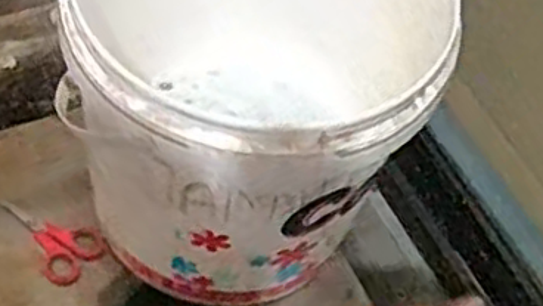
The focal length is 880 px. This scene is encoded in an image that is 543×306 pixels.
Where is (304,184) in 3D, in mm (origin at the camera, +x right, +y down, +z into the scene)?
(24, 23, 662)

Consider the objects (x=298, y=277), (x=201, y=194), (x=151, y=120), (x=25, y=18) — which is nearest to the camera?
(x=151, y=120)

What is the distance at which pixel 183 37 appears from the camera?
93.5 cm

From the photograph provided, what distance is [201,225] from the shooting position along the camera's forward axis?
698 millimetres

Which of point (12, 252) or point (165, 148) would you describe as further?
point (12, 252)

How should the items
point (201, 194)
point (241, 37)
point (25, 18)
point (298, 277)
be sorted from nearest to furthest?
point (201, 194), point (298, 277), point (241, 37), point (25, 18)

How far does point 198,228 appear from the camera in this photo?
709 millimetres

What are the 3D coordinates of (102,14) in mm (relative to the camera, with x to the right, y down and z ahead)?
(-174, -143, 888)

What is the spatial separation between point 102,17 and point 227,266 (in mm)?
303

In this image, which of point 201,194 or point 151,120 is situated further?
point 201,194

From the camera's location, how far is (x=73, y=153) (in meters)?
0.917

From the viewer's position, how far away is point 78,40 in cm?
62.6

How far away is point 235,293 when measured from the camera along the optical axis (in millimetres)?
815

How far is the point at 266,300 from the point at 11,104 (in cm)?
74.8

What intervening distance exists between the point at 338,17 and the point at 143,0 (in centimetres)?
20.3

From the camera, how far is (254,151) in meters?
0.600

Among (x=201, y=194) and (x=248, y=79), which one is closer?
(x=201, y=194)

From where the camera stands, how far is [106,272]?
83.6cm

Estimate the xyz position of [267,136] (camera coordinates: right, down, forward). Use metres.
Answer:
(-0.003, -0.011, 0.610)

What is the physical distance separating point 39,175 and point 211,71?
0.736 feet

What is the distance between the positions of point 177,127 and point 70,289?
0.298m

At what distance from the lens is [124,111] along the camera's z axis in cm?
60.1

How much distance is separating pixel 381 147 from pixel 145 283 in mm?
291
